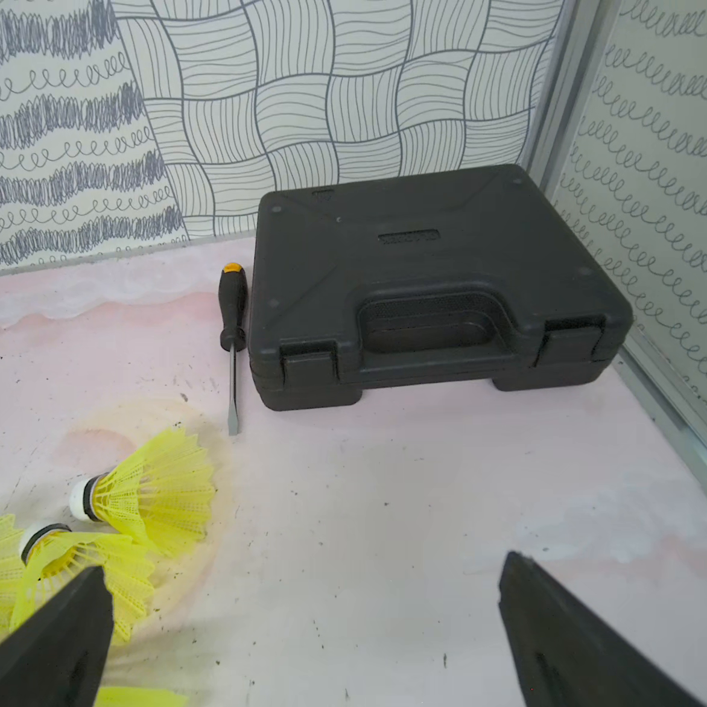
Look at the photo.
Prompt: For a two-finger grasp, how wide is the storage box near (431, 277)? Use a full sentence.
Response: The real-world width of the storage box near (431, 277) is close to 22.2 cm.

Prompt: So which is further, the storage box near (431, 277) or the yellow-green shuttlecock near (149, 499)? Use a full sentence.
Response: Measured from the camera, the farther of the storage box near (431, 277) and the yellow-green shuttlecock near (149, 499) is the storage box.

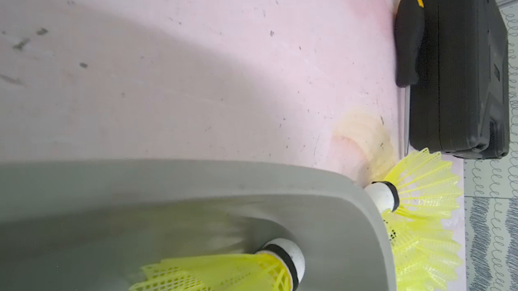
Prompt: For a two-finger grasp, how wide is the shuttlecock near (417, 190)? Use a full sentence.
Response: The real-world width of the shuttlecock near (417, 190) is close to 5.9 cm.

